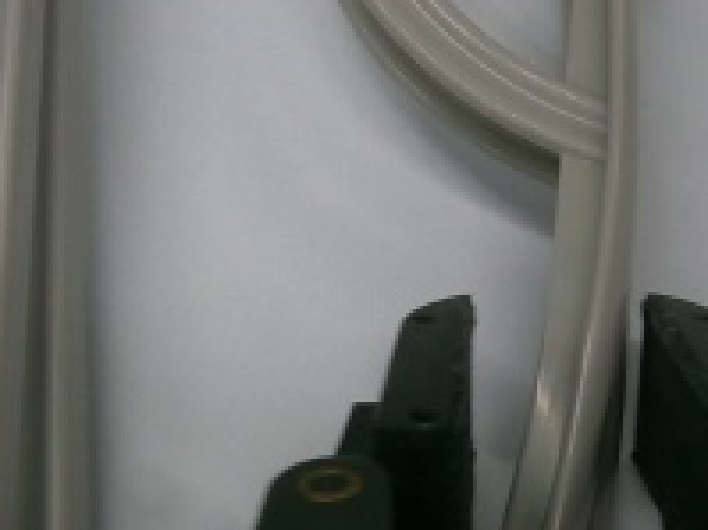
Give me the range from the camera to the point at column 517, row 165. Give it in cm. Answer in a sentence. From where the picture was taken, the point at column 517, row 165 is about 10.2 cm away.
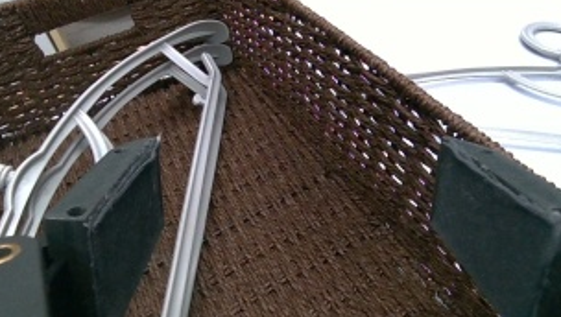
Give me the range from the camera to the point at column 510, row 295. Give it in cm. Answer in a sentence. From where the picture was taken, the point at column 510, row 295 is about 8.1 cm away.
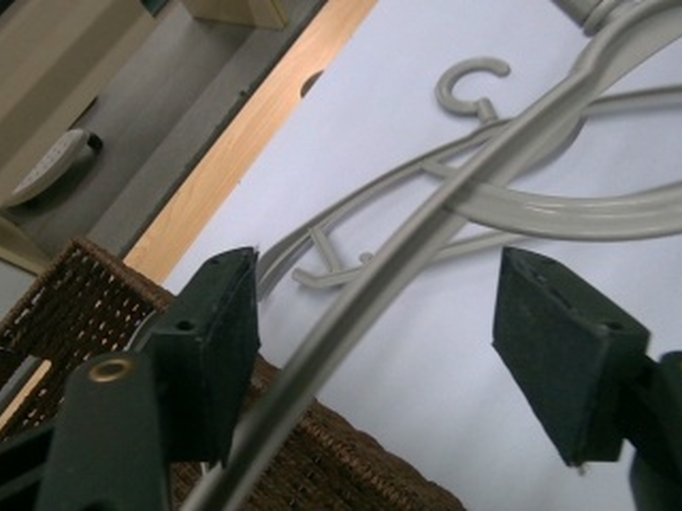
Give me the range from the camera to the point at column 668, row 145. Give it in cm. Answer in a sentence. From where the picture was taken, the point at column 668, row 145 is about 30.8 cm away.
